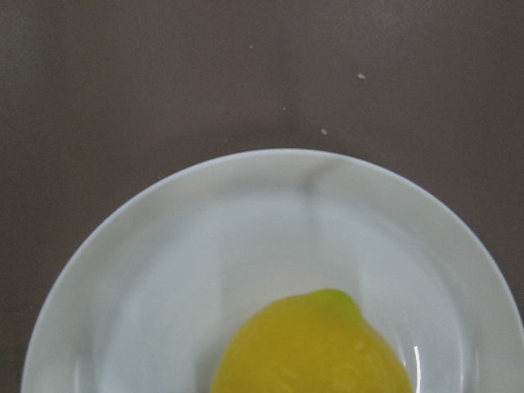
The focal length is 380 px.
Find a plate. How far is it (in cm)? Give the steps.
Location: (156, 261)
Opposite edges: (62, 271), (499, 271)
Apparent size = 499 - 62 = 437 px
Physical size ≈ 16.0 cm
Depth = focal length * physical size / apparent size = 380 * 16.0 / 437 = 13.9 cm
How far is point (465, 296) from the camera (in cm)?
15.2
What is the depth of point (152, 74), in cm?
15.2
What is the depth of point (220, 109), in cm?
15.4
